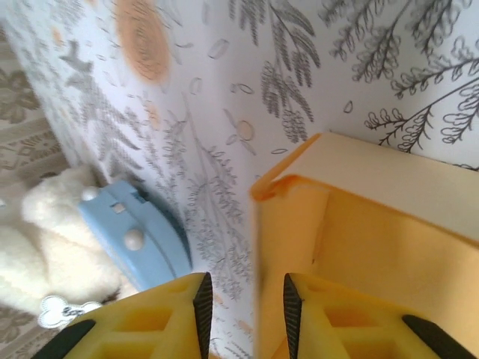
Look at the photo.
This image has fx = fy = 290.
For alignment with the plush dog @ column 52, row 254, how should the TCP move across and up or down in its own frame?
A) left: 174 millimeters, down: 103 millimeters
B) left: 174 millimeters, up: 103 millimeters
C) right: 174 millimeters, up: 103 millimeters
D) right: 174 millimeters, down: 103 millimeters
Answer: A) left: 174 millimeters, down: 103 millimeters
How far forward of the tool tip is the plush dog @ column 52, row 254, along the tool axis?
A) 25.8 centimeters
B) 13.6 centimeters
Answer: B) 13.6 centimeters
